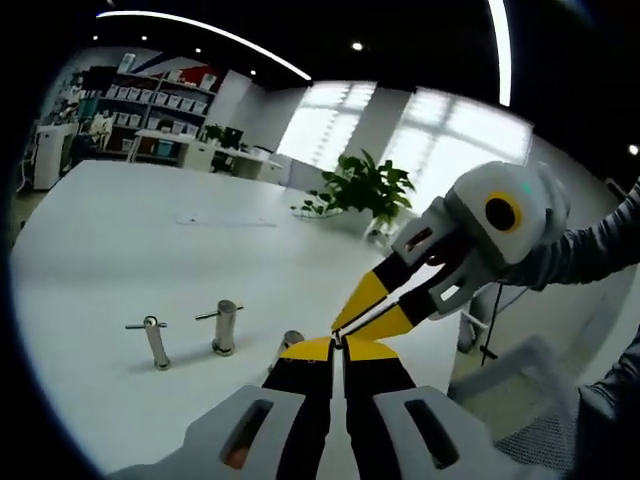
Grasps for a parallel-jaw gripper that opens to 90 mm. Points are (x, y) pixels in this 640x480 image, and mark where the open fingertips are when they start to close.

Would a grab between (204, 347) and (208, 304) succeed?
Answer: Yes

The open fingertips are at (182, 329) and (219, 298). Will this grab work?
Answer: No

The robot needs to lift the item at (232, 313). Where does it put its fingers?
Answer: [[190, 334], [251, 331]]

